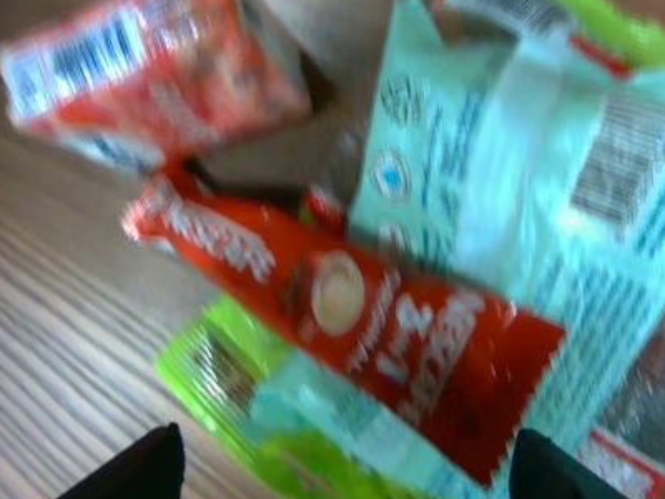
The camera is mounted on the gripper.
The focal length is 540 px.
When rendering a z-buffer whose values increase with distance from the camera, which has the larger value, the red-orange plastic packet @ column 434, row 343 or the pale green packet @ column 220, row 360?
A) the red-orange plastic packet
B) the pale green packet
B) the pale green packet
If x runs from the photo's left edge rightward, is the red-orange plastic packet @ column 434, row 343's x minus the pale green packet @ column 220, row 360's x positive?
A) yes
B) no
A) yes
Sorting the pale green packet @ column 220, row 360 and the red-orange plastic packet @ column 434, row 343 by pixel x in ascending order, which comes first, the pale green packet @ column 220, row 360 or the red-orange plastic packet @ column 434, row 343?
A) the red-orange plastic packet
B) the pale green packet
B) the pale green packet
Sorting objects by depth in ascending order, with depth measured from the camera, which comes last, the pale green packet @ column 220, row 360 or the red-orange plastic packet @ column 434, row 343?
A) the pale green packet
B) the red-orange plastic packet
A) the pale green packet
